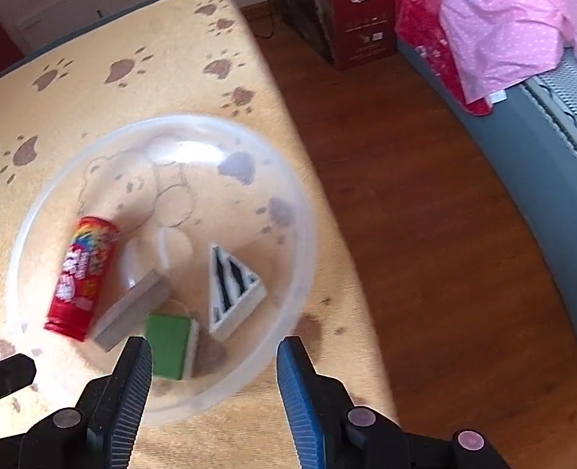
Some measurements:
What is the distance between the camera and the point at (364, 438)? (Unit: inches) A rough figure will do. Just the number.
Answer: 3
Between the point at (349, 95) and the point at (67, 449), which is at greater depth?
Answer: point at (349, 95)
Compare the point at (134, 88) with the point at (400, 121): which one is closer to the camera?
Answer: point at (134, 88)
